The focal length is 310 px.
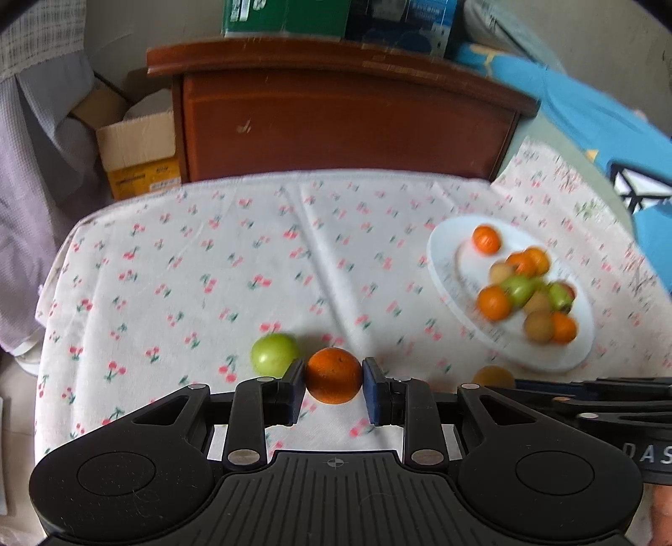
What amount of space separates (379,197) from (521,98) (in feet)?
0.847

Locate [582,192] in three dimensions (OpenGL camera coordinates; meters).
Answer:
(0.317, 0.125, -0.298)

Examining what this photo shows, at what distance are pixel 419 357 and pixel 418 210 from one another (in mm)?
195

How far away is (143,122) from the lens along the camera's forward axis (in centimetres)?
32.6

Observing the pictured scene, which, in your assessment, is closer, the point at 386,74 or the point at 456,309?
the point at 456,309

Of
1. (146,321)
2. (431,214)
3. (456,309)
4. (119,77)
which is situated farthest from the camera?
(119,77)

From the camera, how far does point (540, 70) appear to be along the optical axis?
0.309 m

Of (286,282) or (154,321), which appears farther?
(286,282)

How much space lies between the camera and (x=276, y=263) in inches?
10.14

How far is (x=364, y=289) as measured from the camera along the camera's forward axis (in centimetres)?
25.3

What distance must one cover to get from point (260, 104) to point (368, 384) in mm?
281

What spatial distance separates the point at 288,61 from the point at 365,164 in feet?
0.543

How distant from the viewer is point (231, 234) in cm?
27.3

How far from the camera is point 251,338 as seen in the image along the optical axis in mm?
208

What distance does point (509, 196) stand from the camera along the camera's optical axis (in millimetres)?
411

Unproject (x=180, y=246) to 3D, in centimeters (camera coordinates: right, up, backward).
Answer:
(-14.0, 3.8, -25.4)

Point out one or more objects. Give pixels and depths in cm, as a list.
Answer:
- green round fruit (274, 354): 17.7 cm
- brown wooden cabinet (336, 125): 31.2 cm
- orange (333, 380): 13.9 cm
- cardboard box (139, 151): 35.2 cm

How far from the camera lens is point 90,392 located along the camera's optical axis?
0.497 ft
